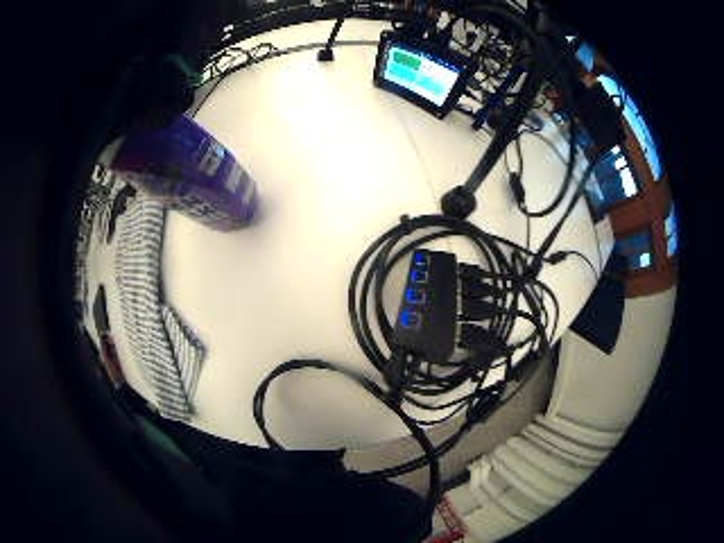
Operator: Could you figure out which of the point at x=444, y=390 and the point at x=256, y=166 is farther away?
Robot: point at x=256, y=166
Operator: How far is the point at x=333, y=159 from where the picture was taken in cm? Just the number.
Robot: 16.0
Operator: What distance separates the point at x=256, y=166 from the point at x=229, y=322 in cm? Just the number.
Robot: 18.0
